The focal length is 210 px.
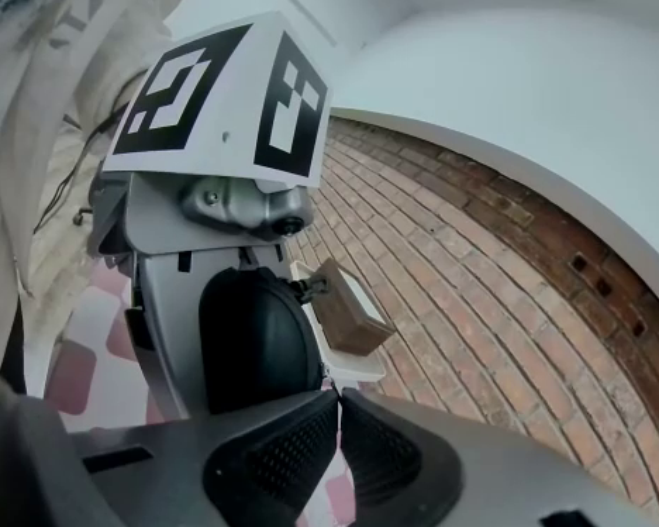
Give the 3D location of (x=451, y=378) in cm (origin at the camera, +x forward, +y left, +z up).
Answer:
(38.2, -26.6, -24.8)

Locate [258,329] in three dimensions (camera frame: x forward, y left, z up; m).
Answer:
(0.106, 0.038, -0.034)

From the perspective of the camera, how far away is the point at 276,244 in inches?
5.97

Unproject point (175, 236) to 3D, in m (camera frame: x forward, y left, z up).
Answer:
(0.091, 0.073, 0.014)

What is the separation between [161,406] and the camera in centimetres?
9.4

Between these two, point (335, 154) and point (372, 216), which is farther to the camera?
point (335, 154)

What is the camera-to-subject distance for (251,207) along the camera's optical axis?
4.54 inches

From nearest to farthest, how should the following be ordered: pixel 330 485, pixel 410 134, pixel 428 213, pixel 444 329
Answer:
pixel 330 485 < pixel 444 329 < pixel 428 213 < pixel 410 134

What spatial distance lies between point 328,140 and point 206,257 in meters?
1.53

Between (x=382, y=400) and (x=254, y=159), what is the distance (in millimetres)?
113

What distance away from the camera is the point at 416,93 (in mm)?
707

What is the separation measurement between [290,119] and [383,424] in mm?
140

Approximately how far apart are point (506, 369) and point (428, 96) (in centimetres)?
89.8

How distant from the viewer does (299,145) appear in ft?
0.37

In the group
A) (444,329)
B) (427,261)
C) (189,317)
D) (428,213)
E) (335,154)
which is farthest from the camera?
(335,154)

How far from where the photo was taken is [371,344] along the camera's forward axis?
42.7cm

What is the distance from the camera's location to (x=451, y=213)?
0.56 metres

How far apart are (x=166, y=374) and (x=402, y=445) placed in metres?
0.11

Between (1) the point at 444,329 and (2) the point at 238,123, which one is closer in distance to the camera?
(2) the point at 238,123

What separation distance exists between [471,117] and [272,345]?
2.379 feet

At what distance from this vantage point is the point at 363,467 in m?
0.06

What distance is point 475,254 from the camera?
468 mm

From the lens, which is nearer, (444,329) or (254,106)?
(254,106)
